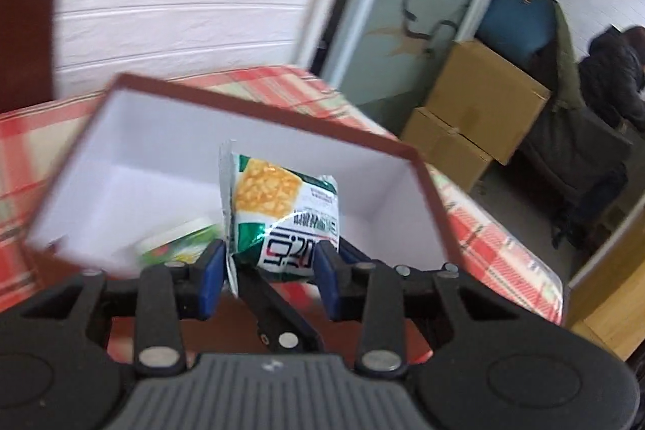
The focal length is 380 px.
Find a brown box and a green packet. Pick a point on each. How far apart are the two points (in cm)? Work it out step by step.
Brown box: pixel (481, 94), depth ≈ 113.2 cm
Green packet: pixel (279, 210), depth ≈ 14.8 cm
Offset in the image plane ≈ 76.0 cm
Depth offset = 113.2 - 14.8 = 98.4 cm
Total distance = √(offset in the image plane² + depth offset²) = √(76.0² + 98.4²) = 124.3 cm
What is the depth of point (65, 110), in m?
0.391
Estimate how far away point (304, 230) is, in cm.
14.6
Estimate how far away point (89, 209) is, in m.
0.293
